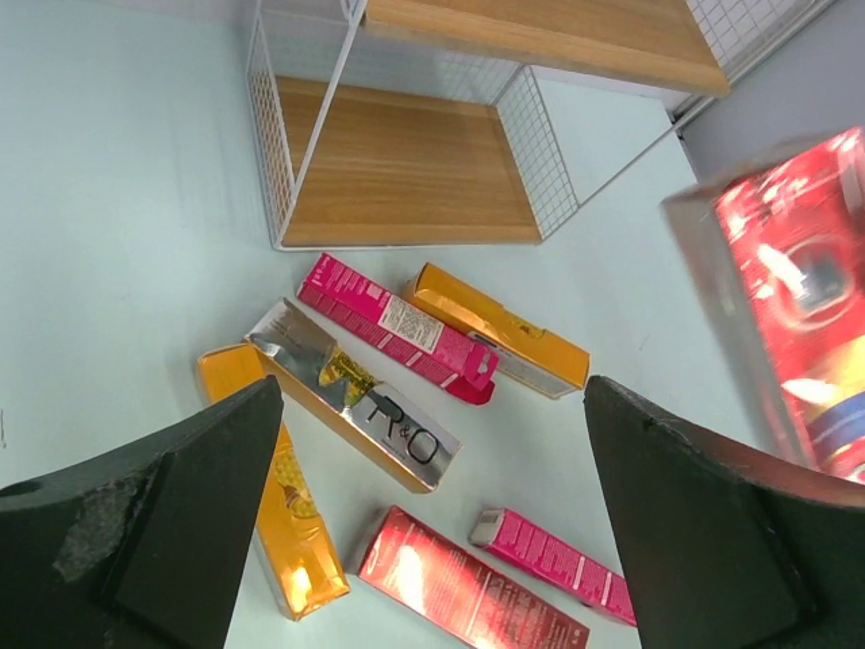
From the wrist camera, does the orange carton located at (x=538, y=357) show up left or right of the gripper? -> Easy: right.
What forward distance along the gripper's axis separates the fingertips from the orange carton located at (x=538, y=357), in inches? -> Estimated 8.2 inches.
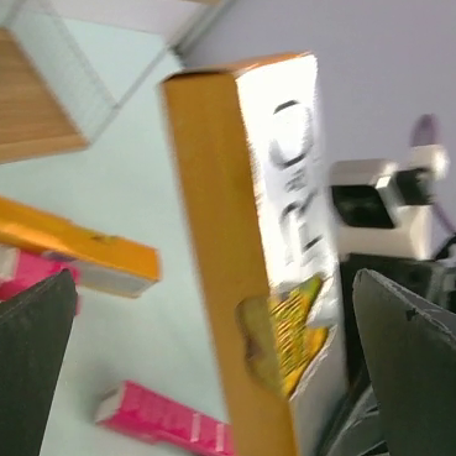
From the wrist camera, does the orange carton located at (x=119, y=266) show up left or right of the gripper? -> Easy: left.
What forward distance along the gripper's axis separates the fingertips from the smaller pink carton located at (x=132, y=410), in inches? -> Estimated 2.4 inches.
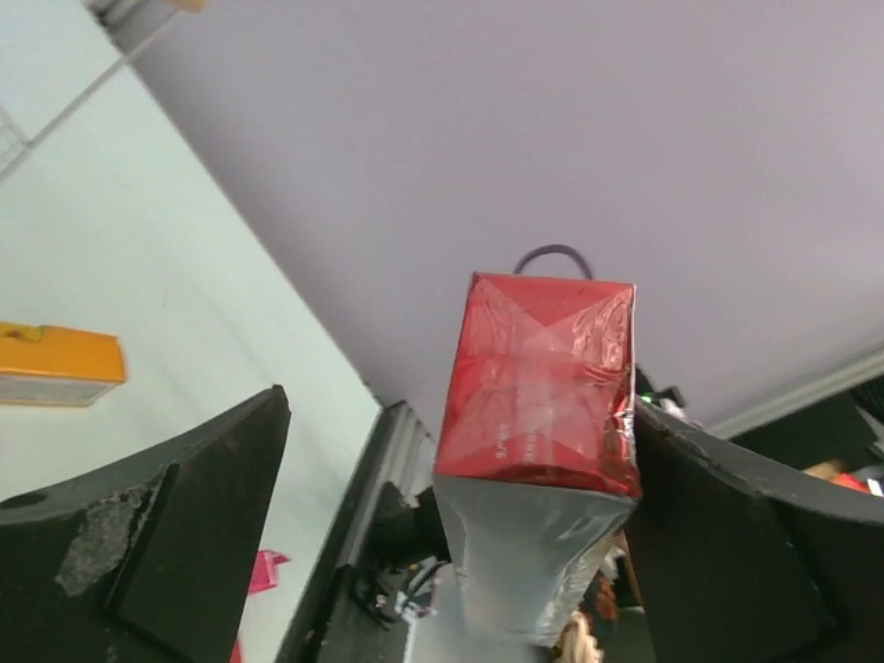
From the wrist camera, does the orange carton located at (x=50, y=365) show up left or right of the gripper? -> Easy: left.
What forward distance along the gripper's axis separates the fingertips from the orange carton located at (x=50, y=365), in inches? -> Estimated 5.3 inches.
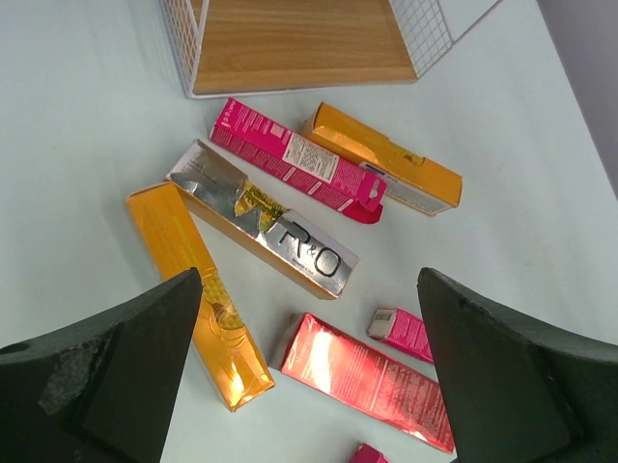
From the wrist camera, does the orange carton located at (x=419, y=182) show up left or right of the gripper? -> Easy: right.
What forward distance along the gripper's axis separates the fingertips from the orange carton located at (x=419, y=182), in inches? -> Estimated 8.7 inches.
